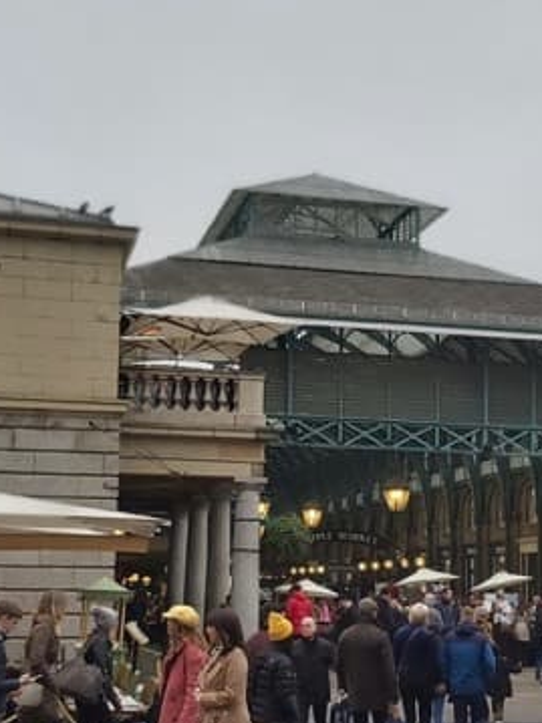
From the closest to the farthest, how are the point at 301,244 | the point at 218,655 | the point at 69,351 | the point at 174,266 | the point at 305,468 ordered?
1. the point at 218,655
2. the point at 69,351
3. the point at 174,266
4. the point at 301,244
5. the point at 305,468

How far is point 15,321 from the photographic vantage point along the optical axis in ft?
66.4

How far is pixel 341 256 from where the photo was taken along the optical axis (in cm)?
4224

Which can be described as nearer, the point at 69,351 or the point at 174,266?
the point at 69,351

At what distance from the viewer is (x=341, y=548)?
55737mm

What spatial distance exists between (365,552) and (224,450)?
33.1 metres

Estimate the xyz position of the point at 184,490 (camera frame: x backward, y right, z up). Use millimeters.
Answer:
(-24773, -1685, -2531)

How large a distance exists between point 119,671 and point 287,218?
30.7 m

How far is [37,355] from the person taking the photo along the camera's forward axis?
2026 cm

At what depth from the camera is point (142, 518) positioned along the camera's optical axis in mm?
13829

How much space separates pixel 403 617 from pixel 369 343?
14956 millimetres

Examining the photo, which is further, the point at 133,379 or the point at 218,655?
the point at 133,379

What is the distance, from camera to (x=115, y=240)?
816 inches

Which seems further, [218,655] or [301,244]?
[301,244]

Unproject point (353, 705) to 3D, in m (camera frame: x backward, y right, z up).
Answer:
(-12.62, 0.83, -3.48)

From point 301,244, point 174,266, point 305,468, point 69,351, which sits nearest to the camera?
point 69,351

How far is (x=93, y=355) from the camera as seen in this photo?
20401mm

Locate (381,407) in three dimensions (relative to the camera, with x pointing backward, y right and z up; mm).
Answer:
(-34768, 3062, -1288)

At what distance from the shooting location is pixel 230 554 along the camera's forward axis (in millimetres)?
23900

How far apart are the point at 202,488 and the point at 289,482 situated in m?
35.7

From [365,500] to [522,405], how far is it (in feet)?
63.2

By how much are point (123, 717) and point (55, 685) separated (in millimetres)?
2175

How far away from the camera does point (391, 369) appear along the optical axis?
3505 centimetres
